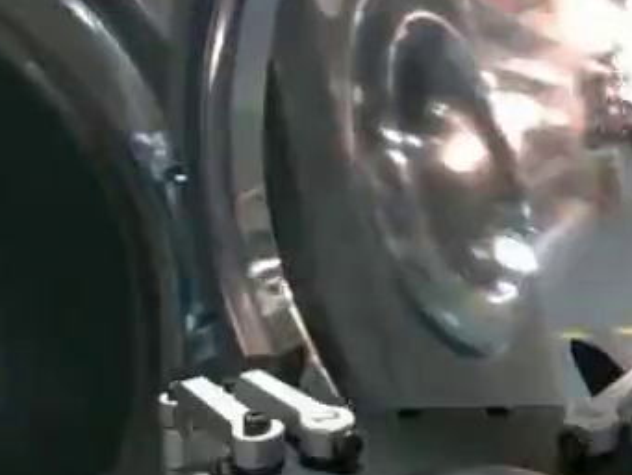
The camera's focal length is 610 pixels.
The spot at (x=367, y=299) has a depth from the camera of 746 millimetres.
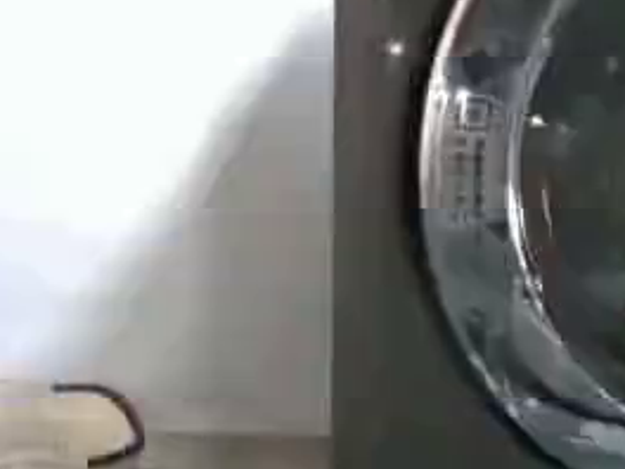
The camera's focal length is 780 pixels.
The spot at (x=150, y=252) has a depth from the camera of 1586 millimetres.
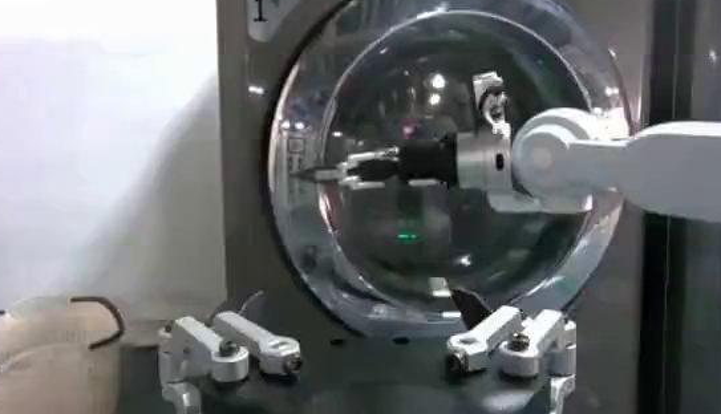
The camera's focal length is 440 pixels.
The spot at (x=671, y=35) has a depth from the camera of 741 millimetres.
